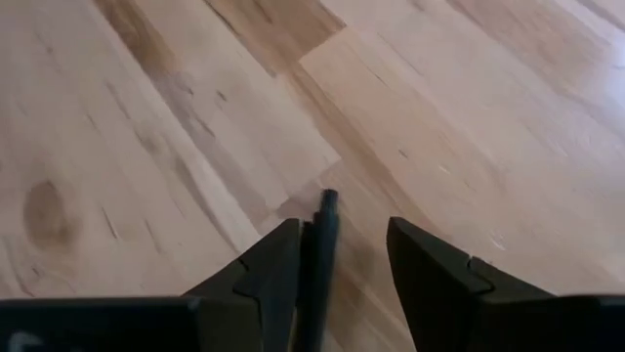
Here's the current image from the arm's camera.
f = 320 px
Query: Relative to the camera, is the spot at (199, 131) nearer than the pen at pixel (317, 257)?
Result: no
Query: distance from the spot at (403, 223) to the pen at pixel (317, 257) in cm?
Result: 3.3
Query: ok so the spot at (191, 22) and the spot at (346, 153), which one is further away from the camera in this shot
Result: spot at (191, 22)
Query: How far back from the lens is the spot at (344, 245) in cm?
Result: 11.7
